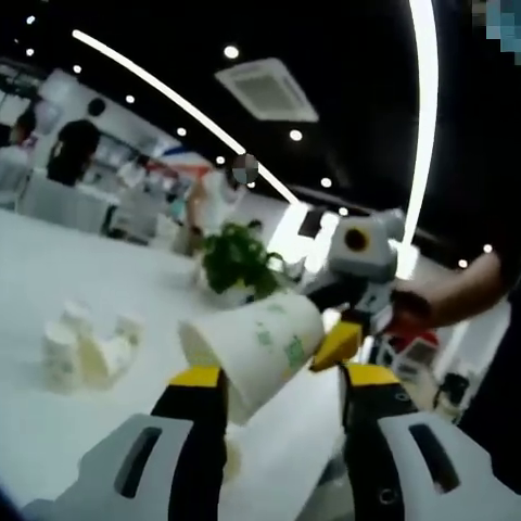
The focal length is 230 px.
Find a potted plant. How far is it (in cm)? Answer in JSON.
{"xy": [236, 261], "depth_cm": 76.8}
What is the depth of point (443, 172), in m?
2.30
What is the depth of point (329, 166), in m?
3.83
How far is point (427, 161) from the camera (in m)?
1.90
